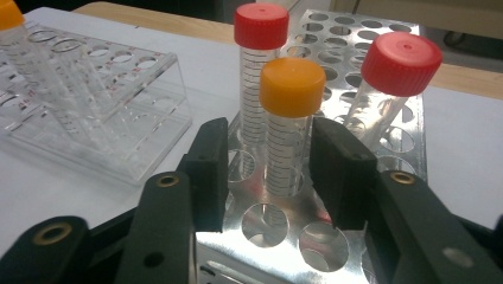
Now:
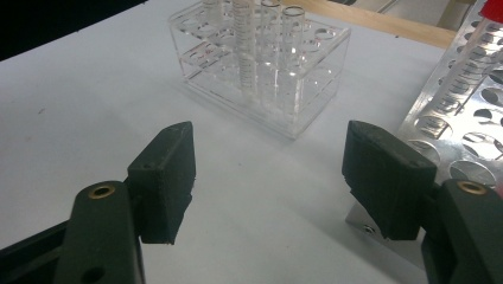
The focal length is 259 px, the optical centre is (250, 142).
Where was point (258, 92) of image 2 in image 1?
[85, 139]
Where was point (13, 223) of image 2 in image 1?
out of view
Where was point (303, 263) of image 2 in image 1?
out of view
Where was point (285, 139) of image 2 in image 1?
[130, 186]
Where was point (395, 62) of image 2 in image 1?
hidden
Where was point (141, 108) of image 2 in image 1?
out of view
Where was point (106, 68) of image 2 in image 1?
out of view
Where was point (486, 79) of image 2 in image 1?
hidden
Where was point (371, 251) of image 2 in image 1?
out of view
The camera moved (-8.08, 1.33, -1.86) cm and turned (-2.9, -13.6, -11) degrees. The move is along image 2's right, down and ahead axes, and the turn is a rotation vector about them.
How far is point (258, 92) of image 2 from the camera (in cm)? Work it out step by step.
In image 1: (85, 139)
Lens distortion: small
Without the rotation = (85, 139) rotated by (2.9, 13.6, 11) degrees = (165, 104)
Disparity in x = 165 - 258 = -93 px
Pixels from centre = 165 - 250 = -85 px
Depth = (focal length * move right - pixels from centre * move ahead) / disparity = (259 * (-8.08) - (-85) * (-1.86)) / (-93) = (-2092.72 - 158.1) / (-93) = -2250.82 / (-93) = 24.2 cm
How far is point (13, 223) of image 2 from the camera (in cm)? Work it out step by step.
In image 1: out of view, so can't triangulate
Estimated depth: about 19.8 cm
